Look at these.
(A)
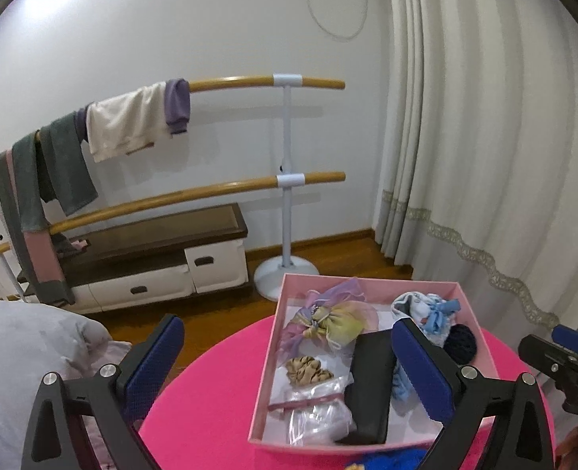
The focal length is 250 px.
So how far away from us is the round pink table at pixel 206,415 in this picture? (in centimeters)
24.0cm.
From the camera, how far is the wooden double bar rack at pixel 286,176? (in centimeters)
106.1cm.
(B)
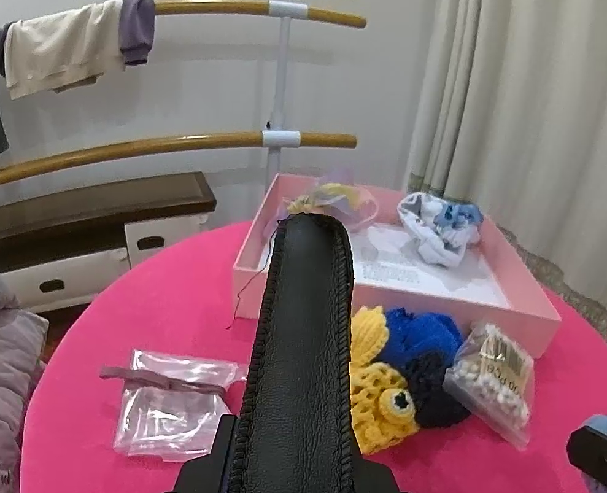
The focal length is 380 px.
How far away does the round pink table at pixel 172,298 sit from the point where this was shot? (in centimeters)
38.4cm.
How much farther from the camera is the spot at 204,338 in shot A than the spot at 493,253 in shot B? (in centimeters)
56.4cm.
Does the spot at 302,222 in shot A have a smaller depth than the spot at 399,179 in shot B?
Yes.
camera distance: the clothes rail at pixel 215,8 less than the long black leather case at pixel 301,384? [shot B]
No.
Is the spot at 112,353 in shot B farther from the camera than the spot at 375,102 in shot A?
No.
